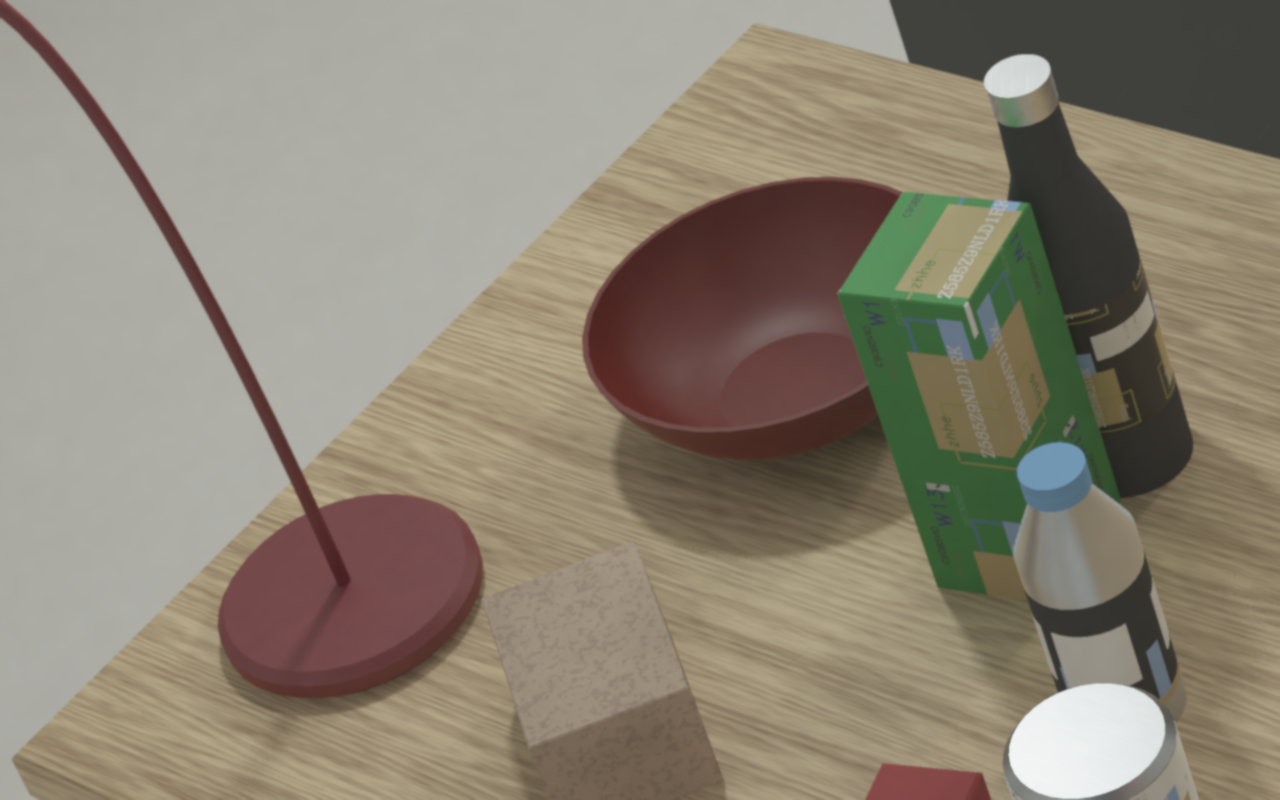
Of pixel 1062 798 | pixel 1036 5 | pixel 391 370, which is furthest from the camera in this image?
pixel 391 370

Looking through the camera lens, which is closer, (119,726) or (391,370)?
(119,726)

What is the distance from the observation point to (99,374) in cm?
385.6

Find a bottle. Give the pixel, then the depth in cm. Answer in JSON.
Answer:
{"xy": [1091, 582], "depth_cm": 220.7}

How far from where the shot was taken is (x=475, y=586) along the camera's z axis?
97.07 inches

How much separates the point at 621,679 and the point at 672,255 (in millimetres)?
321

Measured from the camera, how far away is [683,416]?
251.7cm

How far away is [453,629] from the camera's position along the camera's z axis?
8.043 ft

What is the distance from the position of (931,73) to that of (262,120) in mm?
1432

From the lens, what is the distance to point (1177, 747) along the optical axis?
2.113 m

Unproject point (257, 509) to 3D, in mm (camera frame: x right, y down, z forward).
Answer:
(-275, 79, 3677)

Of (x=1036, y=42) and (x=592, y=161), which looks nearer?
(x=1036, y=42)

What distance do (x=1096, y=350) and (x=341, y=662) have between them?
15.55 inches

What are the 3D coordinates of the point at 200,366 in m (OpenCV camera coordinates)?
(-0.329, -0.025, 3.827)

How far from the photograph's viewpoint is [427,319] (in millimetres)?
3790

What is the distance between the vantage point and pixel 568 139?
391.1cm

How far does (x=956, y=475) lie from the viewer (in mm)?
2321

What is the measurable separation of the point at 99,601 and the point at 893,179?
1171 mm
